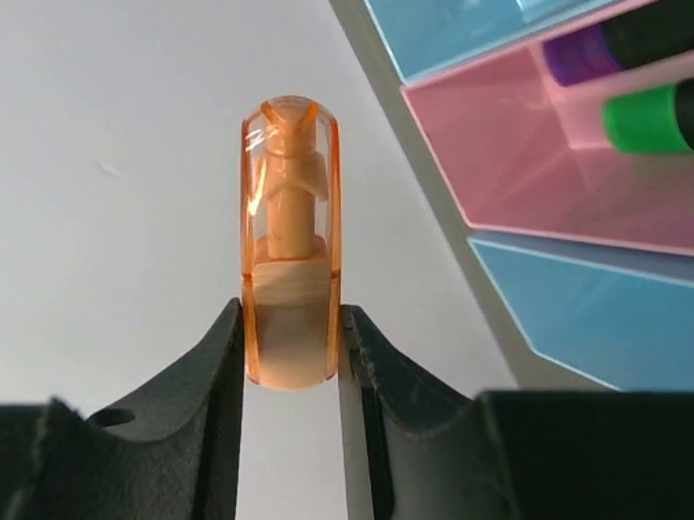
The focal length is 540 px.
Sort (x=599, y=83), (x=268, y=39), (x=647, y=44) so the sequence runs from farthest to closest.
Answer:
(x=268, y=39) > (x=599, y=83) > (x=647, y=44)

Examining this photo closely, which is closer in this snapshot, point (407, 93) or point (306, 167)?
point (306, 167)

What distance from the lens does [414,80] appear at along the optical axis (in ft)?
0.751

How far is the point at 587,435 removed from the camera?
0.114 ft

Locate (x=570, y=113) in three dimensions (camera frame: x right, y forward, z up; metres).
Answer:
(0.106, 0.262, 0.070)

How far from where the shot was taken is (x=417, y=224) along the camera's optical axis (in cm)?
47.4

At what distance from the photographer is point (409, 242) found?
1.552 ft

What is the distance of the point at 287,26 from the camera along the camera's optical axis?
41.8 centimetres

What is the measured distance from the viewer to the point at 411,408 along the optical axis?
7.7cm

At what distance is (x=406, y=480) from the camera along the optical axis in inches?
2.44

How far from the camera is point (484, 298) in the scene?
47.7 centimetres

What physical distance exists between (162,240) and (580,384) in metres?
0.329

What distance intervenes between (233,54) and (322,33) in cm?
7.4

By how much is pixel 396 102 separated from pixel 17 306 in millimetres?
321

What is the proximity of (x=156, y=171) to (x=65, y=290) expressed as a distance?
4.34 inches

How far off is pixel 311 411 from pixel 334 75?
280 millimetres

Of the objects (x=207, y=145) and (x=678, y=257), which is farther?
(x=207, y=145)

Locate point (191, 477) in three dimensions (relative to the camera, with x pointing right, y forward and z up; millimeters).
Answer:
(-19, 66, -27)

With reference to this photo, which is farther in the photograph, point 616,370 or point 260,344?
point 616,370

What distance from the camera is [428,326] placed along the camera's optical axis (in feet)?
1.604

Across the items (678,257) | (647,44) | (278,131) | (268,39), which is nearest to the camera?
(278,131)

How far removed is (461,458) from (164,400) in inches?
1.95

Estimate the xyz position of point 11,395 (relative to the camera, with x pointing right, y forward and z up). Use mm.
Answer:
(-245, 380, -99)
